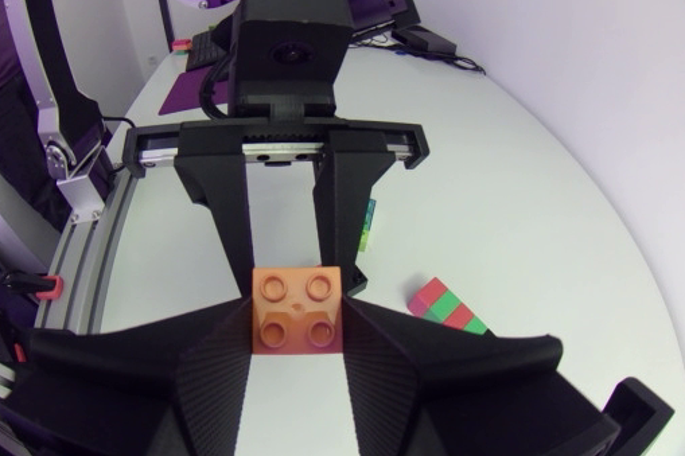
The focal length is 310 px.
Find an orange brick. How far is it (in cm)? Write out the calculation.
Pixel: (296, 292)
Opposite edges: (296, 268), (296, 353)
Size in the image = 353 - 268 = 85 px
Actual size: about 3.2 cm
Distance from the camera = focal length * actual size / size in the image = 310 * 3.2 / 85 = 11.7 cm
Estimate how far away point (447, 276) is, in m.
0.31
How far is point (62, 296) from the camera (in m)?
0.26
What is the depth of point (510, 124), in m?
0.54
